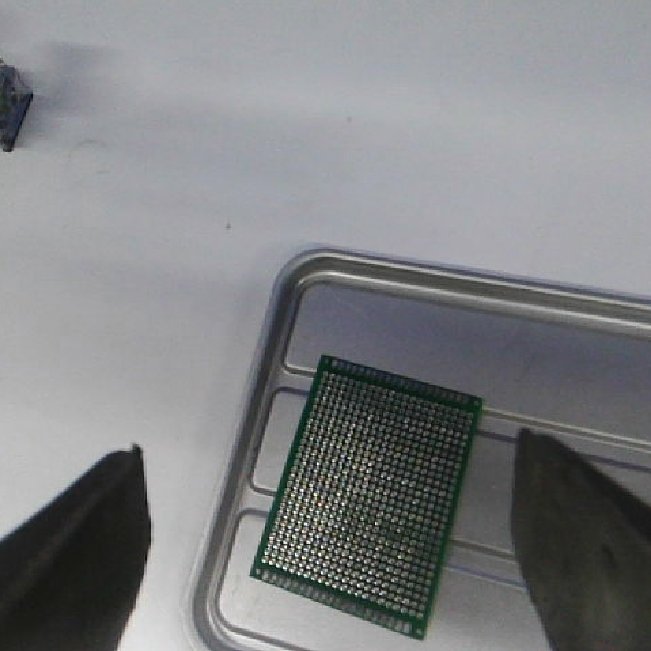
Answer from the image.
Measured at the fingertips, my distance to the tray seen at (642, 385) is 0.154 m.
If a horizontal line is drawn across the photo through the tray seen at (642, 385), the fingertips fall below it.
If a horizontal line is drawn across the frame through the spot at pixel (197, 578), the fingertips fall above it.
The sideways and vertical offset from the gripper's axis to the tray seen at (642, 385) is 0.106 m right and 0.033 m down.
